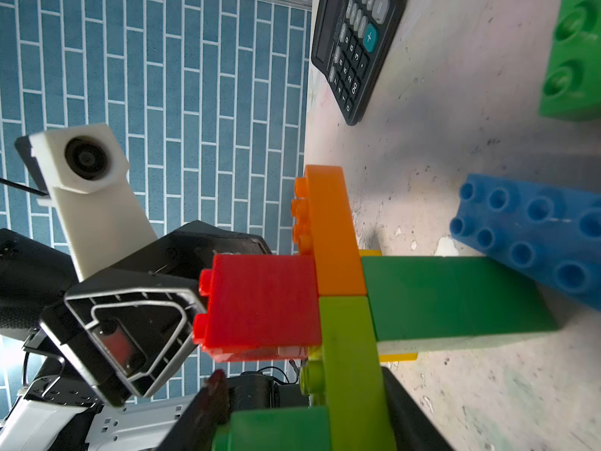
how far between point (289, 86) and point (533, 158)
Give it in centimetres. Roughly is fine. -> 66cm
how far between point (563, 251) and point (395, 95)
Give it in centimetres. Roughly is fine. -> 19cm
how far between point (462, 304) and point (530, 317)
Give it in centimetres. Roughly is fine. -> 3cm
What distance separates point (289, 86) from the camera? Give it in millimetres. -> 678mm
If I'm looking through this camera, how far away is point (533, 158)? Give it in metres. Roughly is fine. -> 0.12m
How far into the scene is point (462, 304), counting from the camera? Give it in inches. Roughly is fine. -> 4in
